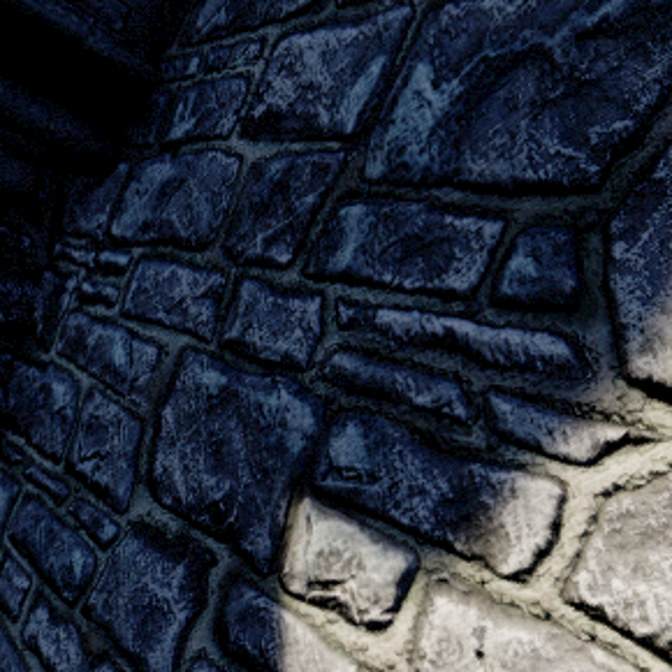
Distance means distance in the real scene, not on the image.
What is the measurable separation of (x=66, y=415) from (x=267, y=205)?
139cm

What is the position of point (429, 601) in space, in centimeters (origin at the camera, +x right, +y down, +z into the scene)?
(22, 66, 183)

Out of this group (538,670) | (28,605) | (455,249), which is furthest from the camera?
(28,605)

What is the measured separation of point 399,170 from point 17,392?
238cm

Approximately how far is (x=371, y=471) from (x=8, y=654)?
6.98 ft

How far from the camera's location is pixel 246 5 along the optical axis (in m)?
3.17

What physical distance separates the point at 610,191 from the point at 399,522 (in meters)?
0.92

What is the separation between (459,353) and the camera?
201 cm

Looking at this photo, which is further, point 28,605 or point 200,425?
point 28,605

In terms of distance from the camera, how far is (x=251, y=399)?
246 cm

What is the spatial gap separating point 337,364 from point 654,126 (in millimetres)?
948

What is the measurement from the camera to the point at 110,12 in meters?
3.33

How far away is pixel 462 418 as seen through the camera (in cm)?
194

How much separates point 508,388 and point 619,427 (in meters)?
0.27

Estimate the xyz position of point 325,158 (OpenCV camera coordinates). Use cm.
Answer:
(-6, -57, 257)

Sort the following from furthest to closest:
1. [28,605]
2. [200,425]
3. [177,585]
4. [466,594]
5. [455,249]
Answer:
1. [28,605]
2. [200,425]
3. [177,585]
4. [455,249]
5. [466,594]

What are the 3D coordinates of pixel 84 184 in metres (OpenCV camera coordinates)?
(-1.30, -0.77, 3.76)

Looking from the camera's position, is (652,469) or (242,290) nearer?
(652,469)

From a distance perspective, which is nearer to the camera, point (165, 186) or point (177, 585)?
point (177, 585)

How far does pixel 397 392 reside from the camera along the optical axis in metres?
2.09

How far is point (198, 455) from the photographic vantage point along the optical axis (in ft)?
8.38

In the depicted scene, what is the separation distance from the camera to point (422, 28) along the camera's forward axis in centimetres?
246

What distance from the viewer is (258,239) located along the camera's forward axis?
268 centimetres
